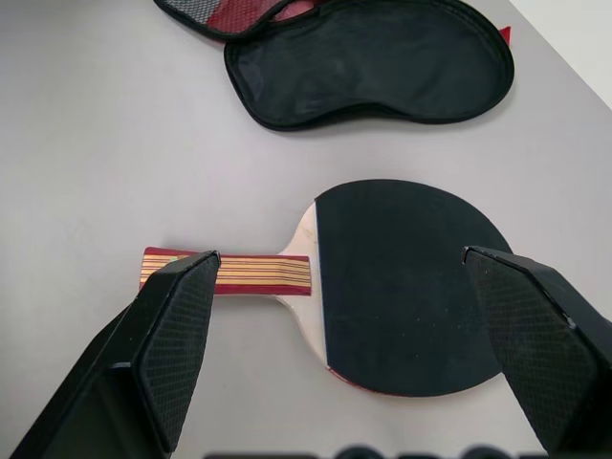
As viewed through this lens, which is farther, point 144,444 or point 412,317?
point 412,317

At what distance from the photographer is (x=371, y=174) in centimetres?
29.2

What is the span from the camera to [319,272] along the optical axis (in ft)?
0.799

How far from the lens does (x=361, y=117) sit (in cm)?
31.5

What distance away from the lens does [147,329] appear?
2.55 inches

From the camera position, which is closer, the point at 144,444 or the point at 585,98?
the point at 144,444

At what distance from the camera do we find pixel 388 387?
219mm

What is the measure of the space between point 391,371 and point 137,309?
0.619 feet

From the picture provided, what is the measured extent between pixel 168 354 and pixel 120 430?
1.4 centimetres

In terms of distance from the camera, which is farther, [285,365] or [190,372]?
[285,365]

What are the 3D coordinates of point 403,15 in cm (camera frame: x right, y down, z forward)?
(10.1, -21.4, 37.2)

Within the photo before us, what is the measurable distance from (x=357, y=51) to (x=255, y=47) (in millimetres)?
92

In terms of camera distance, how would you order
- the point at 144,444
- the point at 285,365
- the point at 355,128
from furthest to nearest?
the point at 355,128
the point at 285,365
the point at 144,444

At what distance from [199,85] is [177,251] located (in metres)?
0.154

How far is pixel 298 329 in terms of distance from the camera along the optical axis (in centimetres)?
23.2

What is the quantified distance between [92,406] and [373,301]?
200 mm

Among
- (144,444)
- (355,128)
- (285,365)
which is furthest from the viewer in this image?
(355,128)

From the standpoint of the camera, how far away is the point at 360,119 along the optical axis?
0.314 m

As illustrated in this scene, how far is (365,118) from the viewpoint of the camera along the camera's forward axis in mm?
315

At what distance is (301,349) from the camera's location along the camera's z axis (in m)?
0.227

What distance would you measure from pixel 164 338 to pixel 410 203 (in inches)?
9.34

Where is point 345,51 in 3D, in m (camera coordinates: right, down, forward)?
(0.040, -0.161, 0.338)

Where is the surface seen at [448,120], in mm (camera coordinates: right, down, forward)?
(128, -96, 326)
